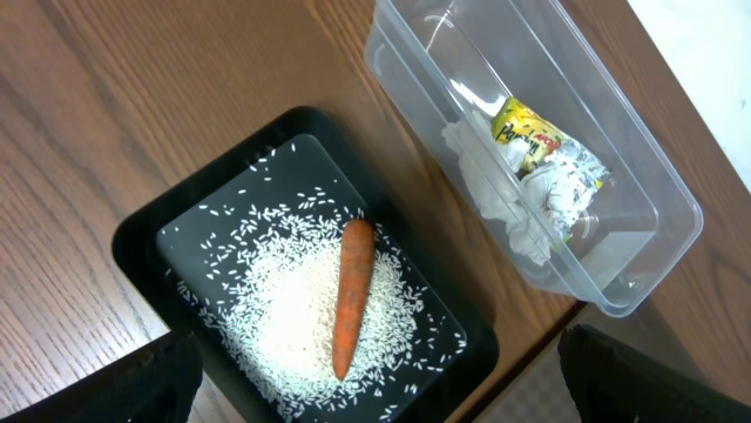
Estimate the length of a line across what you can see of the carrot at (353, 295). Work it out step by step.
True span ≈ 12.6 cm
Edge pixels: (346, 373), (360, 220)
Span in pixels = √((360 - 346)² + (373 - 220)²) = 154 px
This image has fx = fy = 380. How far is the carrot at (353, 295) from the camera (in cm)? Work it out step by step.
Distance from the camera = focal length × true span / span in pixels = 380 × 12.6 / 154 = 31.1 cm
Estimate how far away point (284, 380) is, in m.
0.31
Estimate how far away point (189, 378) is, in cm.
9.2
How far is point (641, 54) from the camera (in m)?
0.45
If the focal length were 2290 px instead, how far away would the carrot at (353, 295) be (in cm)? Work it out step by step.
Distance from the camera = focal length × true span / span in pixels = 2290 × 12.6 / 154 = 187.4 cm
